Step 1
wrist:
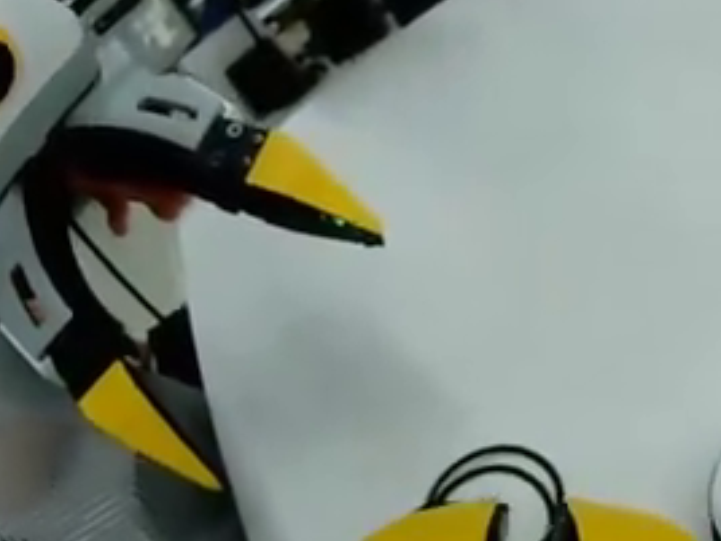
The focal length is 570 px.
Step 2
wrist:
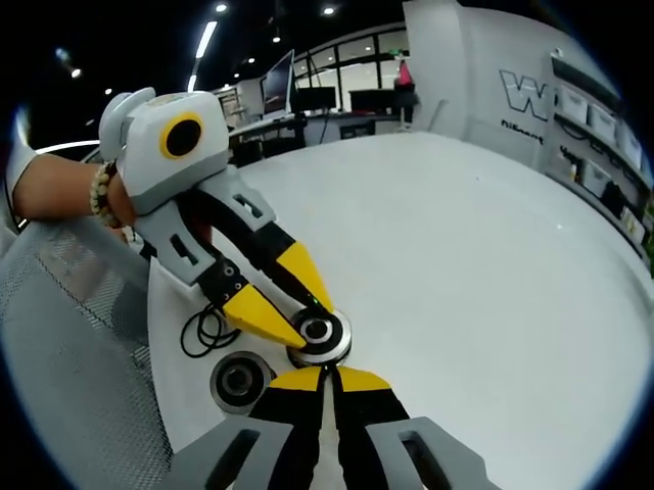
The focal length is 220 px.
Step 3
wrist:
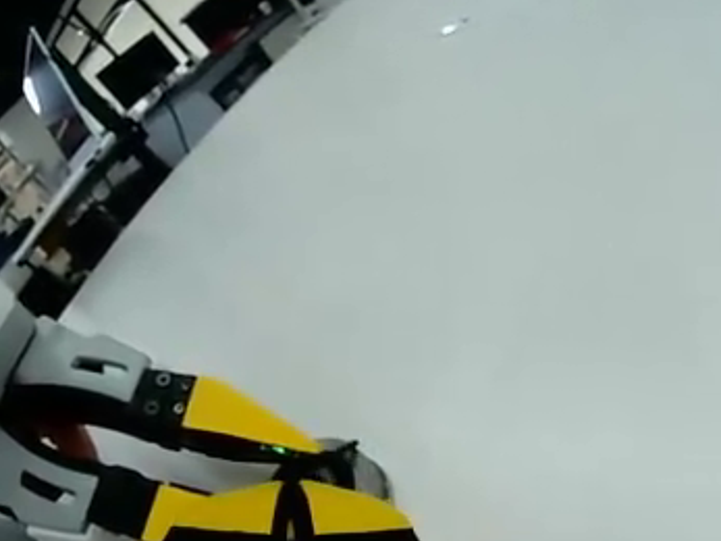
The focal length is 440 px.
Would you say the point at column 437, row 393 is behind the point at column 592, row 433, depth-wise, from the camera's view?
yes

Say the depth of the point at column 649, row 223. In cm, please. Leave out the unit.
15

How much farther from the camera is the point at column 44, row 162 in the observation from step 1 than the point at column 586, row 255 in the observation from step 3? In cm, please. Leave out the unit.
3

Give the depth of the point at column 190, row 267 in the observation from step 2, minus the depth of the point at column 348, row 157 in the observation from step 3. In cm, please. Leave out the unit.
-23

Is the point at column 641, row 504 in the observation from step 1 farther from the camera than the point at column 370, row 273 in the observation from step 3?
no

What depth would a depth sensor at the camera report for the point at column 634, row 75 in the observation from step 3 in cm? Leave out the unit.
21

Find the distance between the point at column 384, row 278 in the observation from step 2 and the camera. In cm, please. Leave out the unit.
18

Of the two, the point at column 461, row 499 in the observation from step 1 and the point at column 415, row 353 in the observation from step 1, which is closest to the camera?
point at column 461, row 499 in the observation from step 1

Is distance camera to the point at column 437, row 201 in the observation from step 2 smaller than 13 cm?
no

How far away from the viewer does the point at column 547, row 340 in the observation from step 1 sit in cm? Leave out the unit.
18

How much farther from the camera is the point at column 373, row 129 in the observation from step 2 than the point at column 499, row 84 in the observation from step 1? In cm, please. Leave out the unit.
153

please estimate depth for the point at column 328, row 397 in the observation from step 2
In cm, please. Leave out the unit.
11

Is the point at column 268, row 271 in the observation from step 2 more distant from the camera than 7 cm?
yes

